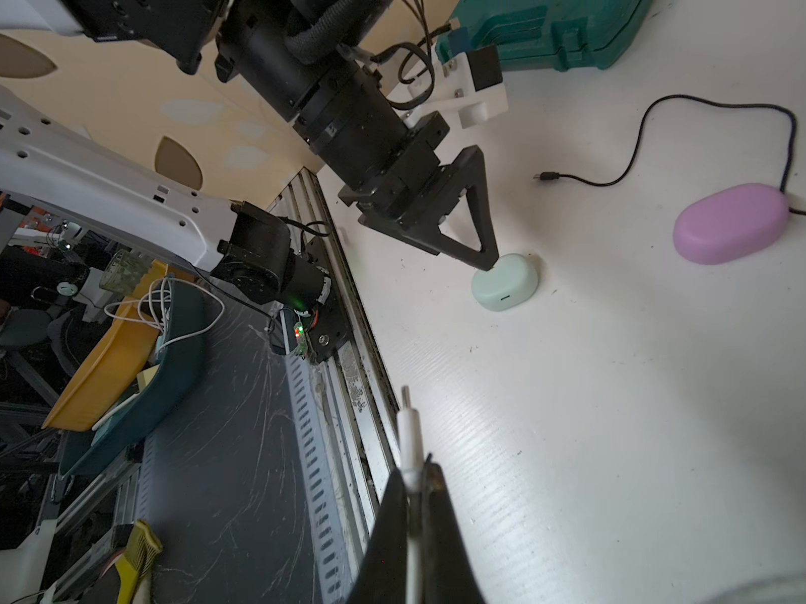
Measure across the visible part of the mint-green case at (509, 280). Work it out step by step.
True span ~ 5.9 cm
Edge pixels: (477, 301), (535, 264)
Span in the image = sqrt((535 - 477)**2 + (301 - 264)**2) = 69 px
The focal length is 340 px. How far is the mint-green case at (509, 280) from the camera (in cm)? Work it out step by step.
Depth = focal length * true span / span in the image = 340 * 5.9 / 69 = 29.1 cm
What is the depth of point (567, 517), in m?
0.231
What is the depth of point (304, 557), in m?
0.335
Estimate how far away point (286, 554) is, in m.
0.349
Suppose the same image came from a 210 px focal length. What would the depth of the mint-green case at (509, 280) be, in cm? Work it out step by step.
Depth = focal length * true span / span in the image = 210 * 5.9 / 69 = 18.0 cm
